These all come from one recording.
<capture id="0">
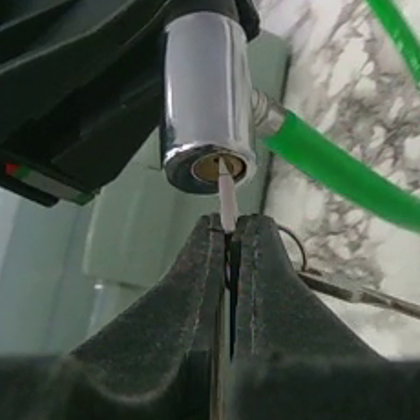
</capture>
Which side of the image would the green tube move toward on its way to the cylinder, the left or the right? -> left
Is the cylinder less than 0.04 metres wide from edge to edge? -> yes
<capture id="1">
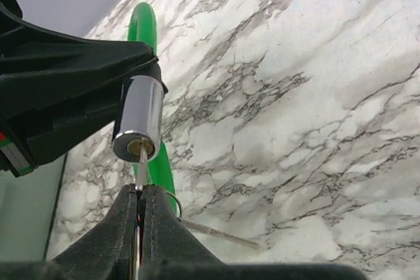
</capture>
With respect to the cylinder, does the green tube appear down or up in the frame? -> up
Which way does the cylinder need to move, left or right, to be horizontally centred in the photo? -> right
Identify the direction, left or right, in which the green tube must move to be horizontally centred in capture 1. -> right
